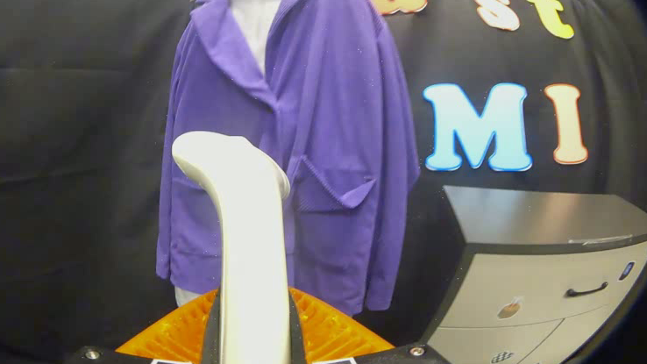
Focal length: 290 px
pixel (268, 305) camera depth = 10.8 centimetres
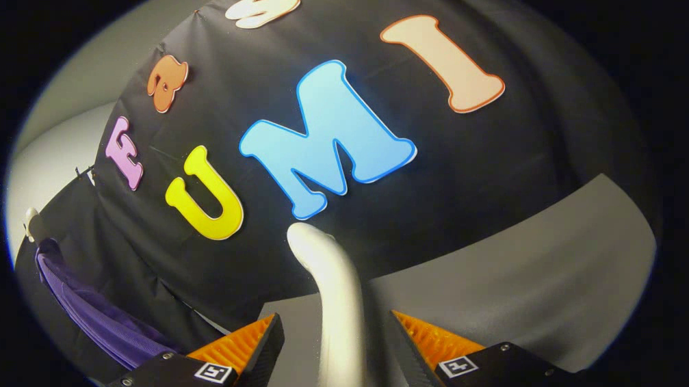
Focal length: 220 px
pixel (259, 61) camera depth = 43.3 centimetres
